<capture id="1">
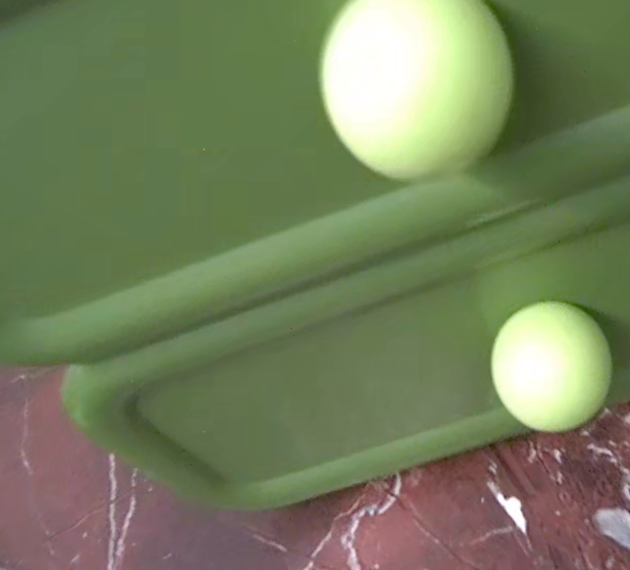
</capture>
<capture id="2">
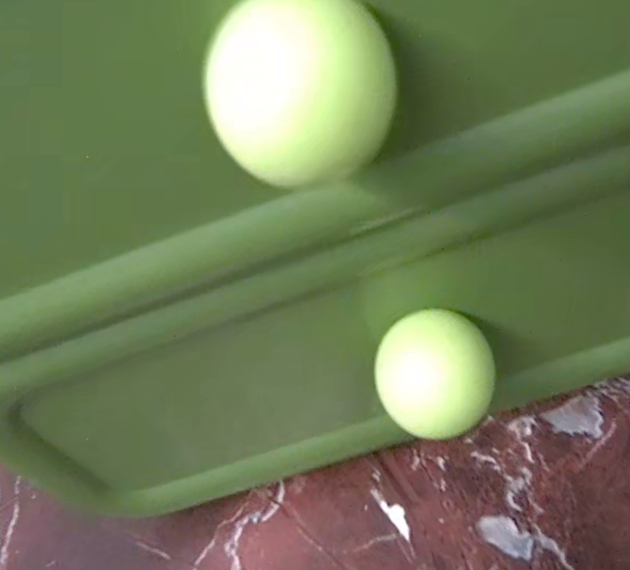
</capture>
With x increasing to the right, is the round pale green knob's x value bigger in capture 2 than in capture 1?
no

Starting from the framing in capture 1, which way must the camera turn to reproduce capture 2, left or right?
right

